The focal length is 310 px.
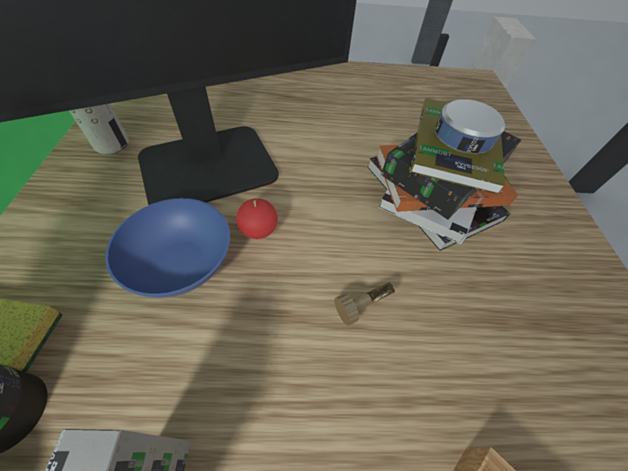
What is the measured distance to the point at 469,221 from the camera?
1.511 feet

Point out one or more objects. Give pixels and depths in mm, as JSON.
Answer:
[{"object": "bolt", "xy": [352, 306], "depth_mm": 375}, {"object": "can", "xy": [469, 126], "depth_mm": 401}, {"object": "bowl", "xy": [168, 248], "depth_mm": 446}, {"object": "monitor", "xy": [173, 61], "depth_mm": 401}]

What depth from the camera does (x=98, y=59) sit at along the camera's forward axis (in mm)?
365

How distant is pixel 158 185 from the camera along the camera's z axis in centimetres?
50.9

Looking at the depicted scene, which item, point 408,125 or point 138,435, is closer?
point 138,435

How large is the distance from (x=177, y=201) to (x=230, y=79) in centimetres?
19.5

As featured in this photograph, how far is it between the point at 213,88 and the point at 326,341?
62.6 cm

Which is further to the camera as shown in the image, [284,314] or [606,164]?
[606,164]

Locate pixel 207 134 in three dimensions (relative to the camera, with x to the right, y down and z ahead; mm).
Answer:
(-178, -169, 512)

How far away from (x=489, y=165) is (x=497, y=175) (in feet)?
0.065

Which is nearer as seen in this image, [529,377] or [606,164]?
[529,377]

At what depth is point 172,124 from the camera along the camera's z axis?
623 millimetres

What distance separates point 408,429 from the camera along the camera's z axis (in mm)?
334

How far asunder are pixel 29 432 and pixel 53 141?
84.1 cm

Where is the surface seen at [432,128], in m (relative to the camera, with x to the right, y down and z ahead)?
(0.177, -0.159, 0.455)

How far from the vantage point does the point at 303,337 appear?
386 millimetres

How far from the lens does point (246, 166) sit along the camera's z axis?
1.797 feet

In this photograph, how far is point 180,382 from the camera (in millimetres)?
348
